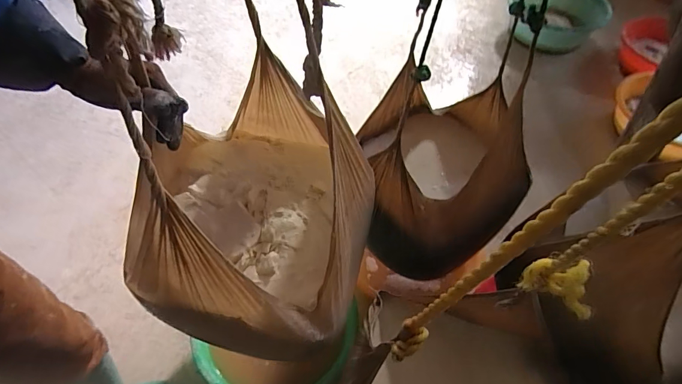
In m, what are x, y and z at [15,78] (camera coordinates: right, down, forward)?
(-0.320, -0.111, 0.396)

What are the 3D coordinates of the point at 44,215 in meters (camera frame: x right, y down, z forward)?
(-0.976, 0.078, 1.329)

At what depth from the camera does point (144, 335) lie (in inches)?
42.85

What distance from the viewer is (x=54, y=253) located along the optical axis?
1.226 m

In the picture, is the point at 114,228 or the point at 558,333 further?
the point at 114,228

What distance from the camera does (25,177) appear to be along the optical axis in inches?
55.37

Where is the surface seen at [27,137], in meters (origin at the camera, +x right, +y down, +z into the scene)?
(-1.279, -0.221, 1.647)

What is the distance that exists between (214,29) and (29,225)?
1.215 metres

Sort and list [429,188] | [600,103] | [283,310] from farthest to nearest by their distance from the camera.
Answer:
1. [600,103]
2. [429,188]
3. [283,310]

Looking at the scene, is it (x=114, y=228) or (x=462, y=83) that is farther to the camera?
(x=462, y=83)

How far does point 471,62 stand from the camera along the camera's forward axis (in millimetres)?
1872

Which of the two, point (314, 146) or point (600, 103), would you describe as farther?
point (600, 103)

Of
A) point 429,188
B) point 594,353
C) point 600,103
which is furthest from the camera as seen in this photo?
point 600,103

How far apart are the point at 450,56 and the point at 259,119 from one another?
4.957 feet

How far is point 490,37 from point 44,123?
2.040m

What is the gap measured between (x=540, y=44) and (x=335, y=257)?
6.050 ft

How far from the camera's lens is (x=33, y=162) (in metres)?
1.441

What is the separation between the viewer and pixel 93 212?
4.366 feet

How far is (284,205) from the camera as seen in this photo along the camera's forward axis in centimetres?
56.4

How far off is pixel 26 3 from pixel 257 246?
34.9cm

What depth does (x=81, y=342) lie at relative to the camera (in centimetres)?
61.8

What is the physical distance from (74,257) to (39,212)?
0.272 metres

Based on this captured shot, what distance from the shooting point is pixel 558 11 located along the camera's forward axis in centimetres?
195.5
